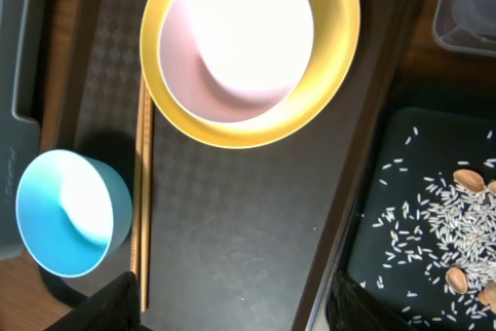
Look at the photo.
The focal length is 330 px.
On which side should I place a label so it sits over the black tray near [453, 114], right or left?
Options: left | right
right
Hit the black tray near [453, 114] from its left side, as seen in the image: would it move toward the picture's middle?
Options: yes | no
no
